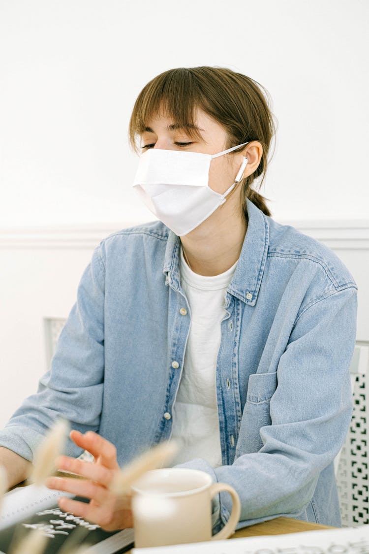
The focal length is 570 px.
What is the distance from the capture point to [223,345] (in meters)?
1.09

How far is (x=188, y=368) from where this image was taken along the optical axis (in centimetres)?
116

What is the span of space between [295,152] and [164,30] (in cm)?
55

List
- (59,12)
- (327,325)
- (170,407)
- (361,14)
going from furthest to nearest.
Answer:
(59,12) → (361,14) → (170,407) → (327,325)

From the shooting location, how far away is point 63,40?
6.10ft

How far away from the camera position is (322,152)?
4.83ft

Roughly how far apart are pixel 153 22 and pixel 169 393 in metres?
1.13

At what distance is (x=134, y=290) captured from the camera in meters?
1.23

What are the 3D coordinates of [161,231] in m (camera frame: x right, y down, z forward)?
(-0.05, -0.10, 1.28)

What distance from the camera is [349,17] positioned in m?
1.42

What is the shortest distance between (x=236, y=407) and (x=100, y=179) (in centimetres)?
102

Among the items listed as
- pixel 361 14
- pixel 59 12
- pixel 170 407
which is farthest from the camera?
pixel 59 12

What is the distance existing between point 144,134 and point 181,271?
0.96ft

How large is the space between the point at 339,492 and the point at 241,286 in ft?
2.53

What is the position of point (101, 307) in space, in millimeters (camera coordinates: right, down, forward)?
(-176, 64, 1219)

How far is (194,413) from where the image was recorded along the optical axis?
116 cm

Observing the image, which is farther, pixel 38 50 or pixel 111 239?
pixel 38 50

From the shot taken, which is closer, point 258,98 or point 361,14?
point 258,98

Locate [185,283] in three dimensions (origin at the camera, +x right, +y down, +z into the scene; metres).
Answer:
(0.00, 0.01, 1.21)

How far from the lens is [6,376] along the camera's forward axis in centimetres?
209

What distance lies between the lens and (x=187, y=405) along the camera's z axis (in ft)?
3.85

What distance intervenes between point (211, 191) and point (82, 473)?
26.3 inches

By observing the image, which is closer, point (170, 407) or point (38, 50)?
point (170, 407)
